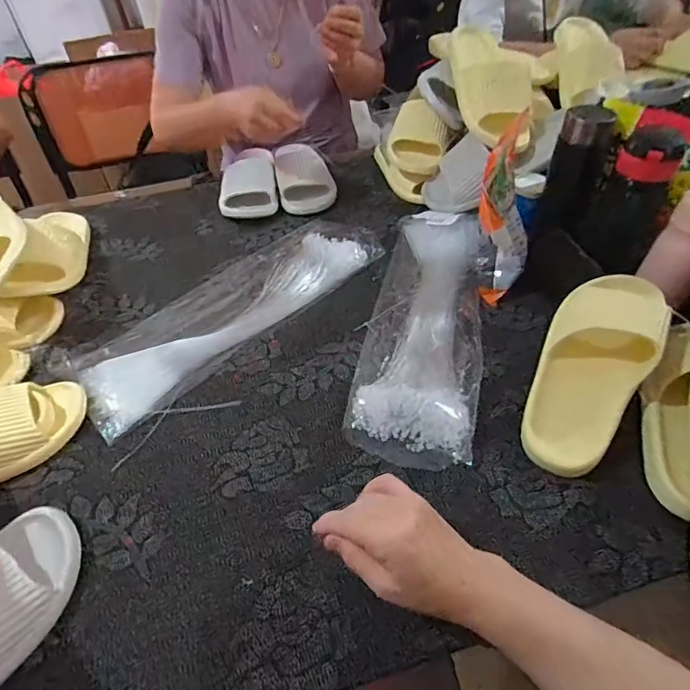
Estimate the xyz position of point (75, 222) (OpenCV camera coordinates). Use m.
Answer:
(-0.466, -0.212, 0.793)

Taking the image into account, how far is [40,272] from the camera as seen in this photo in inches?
25.21

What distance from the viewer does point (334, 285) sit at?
69.1cm

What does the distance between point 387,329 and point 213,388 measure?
23.5cm

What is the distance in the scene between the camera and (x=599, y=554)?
1.375 feet

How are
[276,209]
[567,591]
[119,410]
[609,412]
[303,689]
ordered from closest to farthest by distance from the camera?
[303,689] < [567,591] < [609,412] < [119,410] < [276,209]

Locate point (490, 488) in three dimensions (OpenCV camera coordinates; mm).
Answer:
(144, 141, 470)

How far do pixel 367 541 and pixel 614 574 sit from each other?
0.226m

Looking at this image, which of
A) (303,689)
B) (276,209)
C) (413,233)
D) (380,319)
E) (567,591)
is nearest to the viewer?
(303,689)

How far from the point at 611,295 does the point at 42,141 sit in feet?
4.992

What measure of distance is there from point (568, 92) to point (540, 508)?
0.661m

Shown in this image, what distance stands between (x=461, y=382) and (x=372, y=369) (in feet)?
0.341

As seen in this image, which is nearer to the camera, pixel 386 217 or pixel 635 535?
pixel 635 535

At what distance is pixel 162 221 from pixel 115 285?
18.0cm

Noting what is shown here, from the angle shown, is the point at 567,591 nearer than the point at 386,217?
Yes

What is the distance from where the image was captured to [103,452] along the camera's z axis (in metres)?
0.519

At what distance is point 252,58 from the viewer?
947mm

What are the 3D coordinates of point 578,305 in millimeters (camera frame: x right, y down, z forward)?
(262, -45, 534)

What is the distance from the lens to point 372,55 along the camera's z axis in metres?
1.037

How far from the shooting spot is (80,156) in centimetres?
192.5

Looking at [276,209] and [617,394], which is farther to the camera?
[276,209]

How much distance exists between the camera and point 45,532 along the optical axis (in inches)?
17.18

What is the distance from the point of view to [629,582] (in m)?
0.402
